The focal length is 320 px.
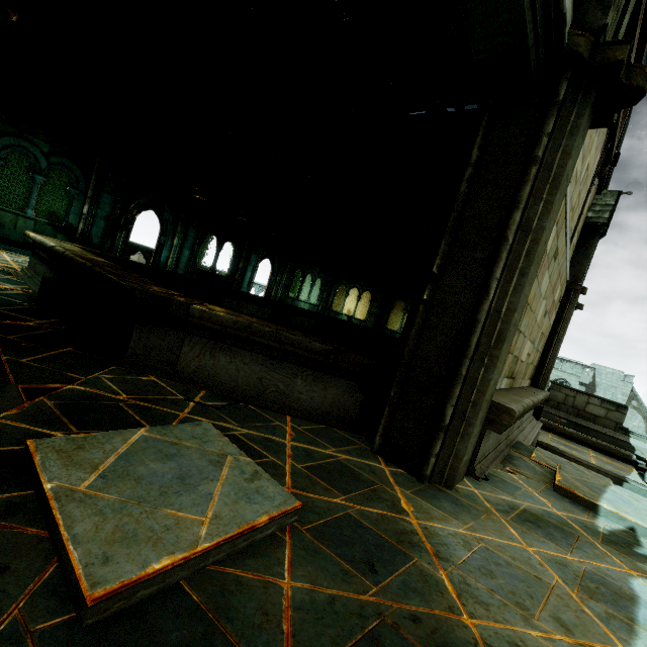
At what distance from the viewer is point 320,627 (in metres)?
1.33

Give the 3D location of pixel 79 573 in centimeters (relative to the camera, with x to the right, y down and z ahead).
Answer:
(-86, 88, 114)

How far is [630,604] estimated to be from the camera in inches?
84.1

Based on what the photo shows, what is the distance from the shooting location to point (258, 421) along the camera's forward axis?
3.12 meters

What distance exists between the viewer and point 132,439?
78.6 inches

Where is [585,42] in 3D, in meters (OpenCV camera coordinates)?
(2.08, -2.22, 2.56)

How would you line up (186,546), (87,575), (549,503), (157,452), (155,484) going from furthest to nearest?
(549,503), (157,452), (155,484), (186,546), (87,575)

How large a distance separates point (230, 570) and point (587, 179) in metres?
11.3

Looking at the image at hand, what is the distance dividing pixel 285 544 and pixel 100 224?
1283 cm

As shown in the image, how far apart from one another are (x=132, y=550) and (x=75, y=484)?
49 cm

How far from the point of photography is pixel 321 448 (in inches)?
117

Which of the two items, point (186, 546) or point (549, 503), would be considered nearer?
point (186, 546)

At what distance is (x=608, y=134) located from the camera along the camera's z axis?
8844mm

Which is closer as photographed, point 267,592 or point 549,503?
point 267,592

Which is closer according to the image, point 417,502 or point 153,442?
point 153,442

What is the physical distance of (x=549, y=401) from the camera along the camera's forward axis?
13.8 m

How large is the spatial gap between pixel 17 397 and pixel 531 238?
421 centimetres

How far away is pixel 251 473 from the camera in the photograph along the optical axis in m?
2.04

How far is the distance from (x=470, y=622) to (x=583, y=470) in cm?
490

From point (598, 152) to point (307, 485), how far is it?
37.2 feet

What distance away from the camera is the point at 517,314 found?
9.82 ft

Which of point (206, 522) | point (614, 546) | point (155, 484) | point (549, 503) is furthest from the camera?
point (549, 503)

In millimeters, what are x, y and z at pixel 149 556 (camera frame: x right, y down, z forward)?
(-685, 916, 1271)
